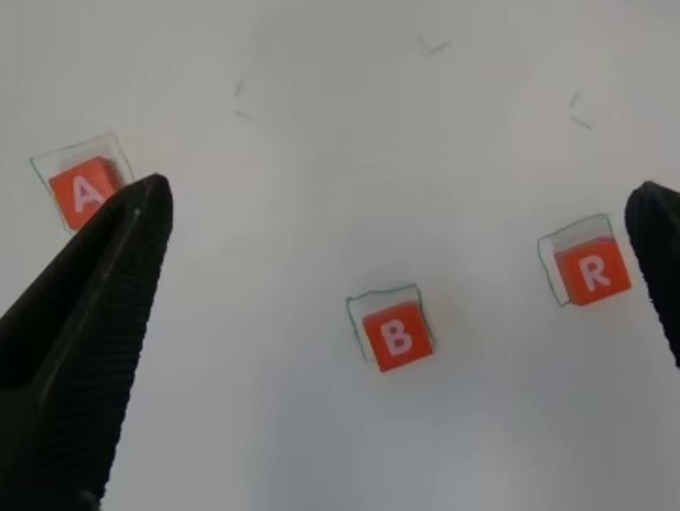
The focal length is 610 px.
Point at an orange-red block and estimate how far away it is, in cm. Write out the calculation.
Position in the image: (85, 185)
Opposite edges: (58, 207), (119, 176)
Size in the image = √((119 - 58)² + (207 - 176)²) = 68 px
Physical size ≈ 3.4 cm
Distance = focal length × physical size / size in the image = 610 × 3.4 / 68 = 30.5 cm
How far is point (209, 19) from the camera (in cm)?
33.2
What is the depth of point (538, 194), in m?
0.333
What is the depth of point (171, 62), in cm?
33.2
